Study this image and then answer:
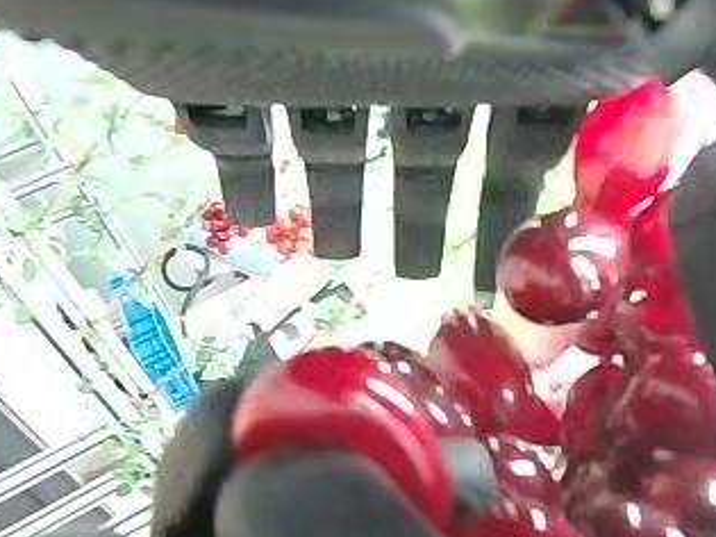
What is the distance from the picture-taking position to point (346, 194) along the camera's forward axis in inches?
6.12

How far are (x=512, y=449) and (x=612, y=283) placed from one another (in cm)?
4.9

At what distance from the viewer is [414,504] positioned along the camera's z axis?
8.2cm

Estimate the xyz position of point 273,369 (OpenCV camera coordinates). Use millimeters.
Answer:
(-11, 14, 91)

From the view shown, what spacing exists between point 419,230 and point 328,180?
0.094 feet

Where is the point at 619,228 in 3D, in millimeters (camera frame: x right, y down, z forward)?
(53, -8, 140)

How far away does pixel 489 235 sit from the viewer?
0.158 meters

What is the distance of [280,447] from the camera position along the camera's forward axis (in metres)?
0.084

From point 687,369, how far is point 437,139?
62mm

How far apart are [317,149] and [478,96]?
6.1 centimetres

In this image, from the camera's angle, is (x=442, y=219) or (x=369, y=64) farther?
(x=442, y=219)

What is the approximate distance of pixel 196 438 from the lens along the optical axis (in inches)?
3.55

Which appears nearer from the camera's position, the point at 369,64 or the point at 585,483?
the point at 369,64

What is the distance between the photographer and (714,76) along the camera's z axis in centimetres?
6.6

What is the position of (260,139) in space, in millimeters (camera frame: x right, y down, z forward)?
(-19, -25, 140)

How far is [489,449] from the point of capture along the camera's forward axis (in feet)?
0.326

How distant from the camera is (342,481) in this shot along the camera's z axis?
0.078 m

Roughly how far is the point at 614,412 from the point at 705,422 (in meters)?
0.016

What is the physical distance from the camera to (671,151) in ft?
0.462

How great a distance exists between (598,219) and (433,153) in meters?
0.037
